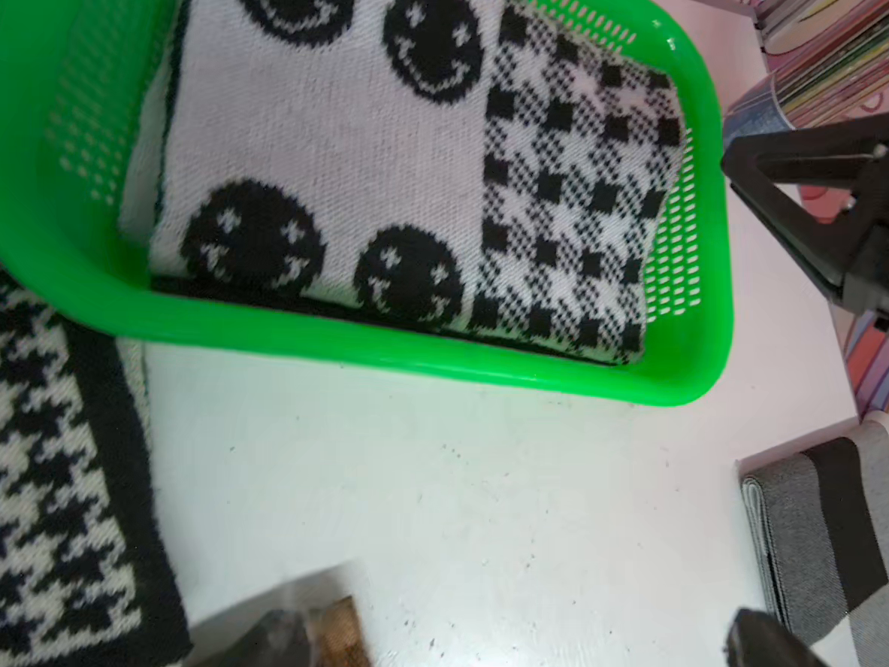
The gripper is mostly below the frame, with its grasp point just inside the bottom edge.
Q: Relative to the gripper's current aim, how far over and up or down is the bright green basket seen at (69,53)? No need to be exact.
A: Left: 0.17 meters, up: 0.10 meters.
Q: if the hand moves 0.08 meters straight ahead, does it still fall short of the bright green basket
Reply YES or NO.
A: YES.
